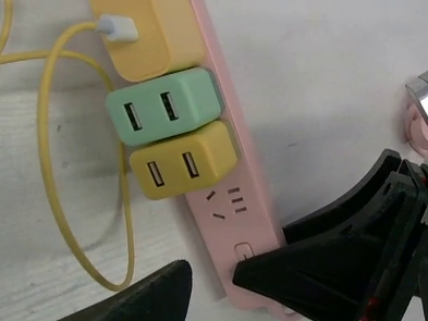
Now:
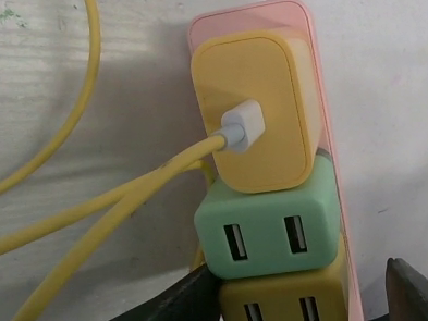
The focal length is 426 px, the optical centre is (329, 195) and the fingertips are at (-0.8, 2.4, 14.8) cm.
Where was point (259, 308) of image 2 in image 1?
[157, 165]
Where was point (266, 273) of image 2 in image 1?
[157, 139]
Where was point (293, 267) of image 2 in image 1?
[173, 131]
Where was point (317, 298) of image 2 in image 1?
[192, 153]
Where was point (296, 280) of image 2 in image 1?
[177, 141]
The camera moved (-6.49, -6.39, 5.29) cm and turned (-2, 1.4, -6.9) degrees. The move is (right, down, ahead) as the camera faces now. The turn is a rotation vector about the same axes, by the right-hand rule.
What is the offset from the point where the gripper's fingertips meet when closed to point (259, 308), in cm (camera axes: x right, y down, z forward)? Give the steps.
Match in image 1: (157, 165)
Lens distortion: small
Without the rotation = (157, 165) rotated by (2, -1.4, 6.9) degrees = (150, 128)
Disparity in y = 128 - 308 = -180 px
Pixels from centre = 128 - 195 = -67 px
Depth = (focal length · move down - pixels from centre · move ahead) / disparity = (426 · (-6.39) - (-67) · 5.29) / (-180) = (-2722.14 - (-354.43)) / (-180) = -2367.71 / (-180) = 13.2 cm
Right of the camera = (x - centre x) · depth / focal length = (259 - 329) · 13.2 / 426 = -2.2 cm
Down from the camera = (y - centre y) · depth / focal length = (308 - 195) · 13.2 / 426 = 3.5 cm
From the fingertips = (right, down, depth) - fingertips = (-2.2, 3.5, 13.2) - (-0.8, 2.4, 14.8) = (-1.4, 1.1, -1.6) cm
Would the fingertips close on that exact spot? yes
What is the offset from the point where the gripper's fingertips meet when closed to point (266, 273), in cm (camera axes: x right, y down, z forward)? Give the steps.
Match in image 1: (157, 139)
Lens distortion: small
Without the rotation = (157, 139) rotated by (2, -1.4, 6.9) degrees = (153, 102)
Disparity in y = 102 - 273 = -171 px
Pixels from centre = 102 - 195 = -93 px
Depth = (focal length · move down - pixels from centre · move ahead) / disparity = (426 · (-6.39) - (-93) · 5.29) / (-171) = (-2722.14 - (-491.97)) / (-171) = -2230.17 / (-171) = 13.0 cm
Right of the camera = (x - centre x) · depth / focal length = (266 - 329) · 13.0 / 426 = -1.9 cm
Down from the camera = (y - centre y) · depth / focal length = (273 - 195) · 13.0 / 426 = 2.4 cm
From the fingertips = (right, down, depth) - fingertips = (-1.9, 2.4, 13.0) - (-0.8, 2.4, 14.8) = (-1.1, 0.0, -1.8) cm
Would the fingertips close on that exact spot? maybe
